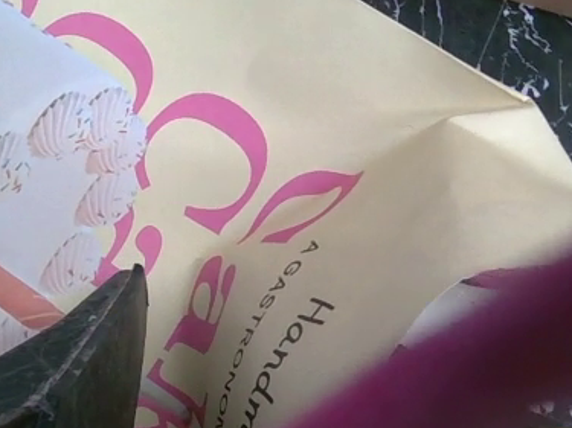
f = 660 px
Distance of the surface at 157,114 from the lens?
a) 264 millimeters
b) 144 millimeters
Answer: a)
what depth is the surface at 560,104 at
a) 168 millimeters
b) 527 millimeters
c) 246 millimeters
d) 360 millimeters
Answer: d)
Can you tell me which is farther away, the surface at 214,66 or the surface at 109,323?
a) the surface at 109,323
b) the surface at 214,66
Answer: b)
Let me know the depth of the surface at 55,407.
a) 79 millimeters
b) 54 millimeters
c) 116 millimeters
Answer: a)
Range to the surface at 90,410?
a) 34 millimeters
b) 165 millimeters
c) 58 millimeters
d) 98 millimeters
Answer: d)
